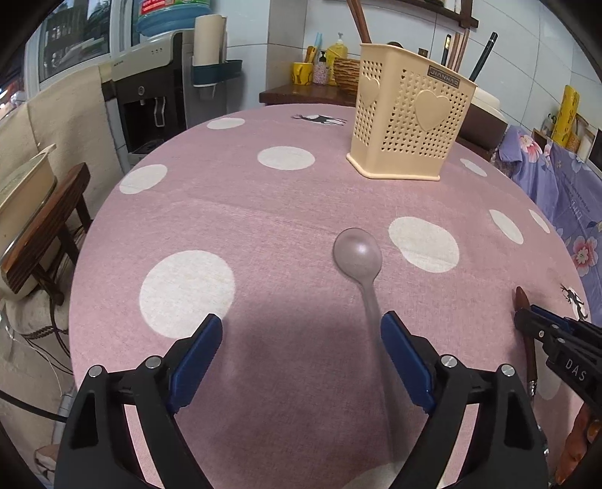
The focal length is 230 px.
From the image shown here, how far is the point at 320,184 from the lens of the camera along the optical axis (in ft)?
0.746

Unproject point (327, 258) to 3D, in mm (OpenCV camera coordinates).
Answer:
(19, 4, 163)

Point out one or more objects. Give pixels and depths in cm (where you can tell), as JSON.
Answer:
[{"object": "translucent grey plastic spoon", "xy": [358, 254], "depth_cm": 15.7}, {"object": "water dispenser", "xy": [150, 105]}, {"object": "pink dotted tablecloth", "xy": [263, 210], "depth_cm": 19.3}, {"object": "wooden stool", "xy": [45, 225]}]

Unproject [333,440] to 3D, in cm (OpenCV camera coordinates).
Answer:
(1.6, 9.3, 8.5)

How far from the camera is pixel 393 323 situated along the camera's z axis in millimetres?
97

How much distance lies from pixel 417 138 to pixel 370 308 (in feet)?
0.663

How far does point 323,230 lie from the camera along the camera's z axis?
0.182 metres

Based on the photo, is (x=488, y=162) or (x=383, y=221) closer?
(x=383, y=221)

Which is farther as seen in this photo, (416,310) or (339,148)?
(339,148)

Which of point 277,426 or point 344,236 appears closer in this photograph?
point 277,426

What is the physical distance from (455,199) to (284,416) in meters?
0.294

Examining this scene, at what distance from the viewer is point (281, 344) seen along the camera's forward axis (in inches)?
4.70

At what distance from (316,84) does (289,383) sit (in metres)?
1.040

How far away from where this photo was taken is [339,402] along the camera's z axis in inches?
3.91

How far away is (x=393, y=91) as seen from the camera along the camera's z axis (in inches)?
6.57

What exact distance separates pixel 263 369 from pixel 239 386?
16 mm

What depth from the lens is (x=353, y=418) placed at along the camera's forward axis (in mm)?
93

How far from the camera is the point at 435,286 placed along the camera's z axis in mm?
152
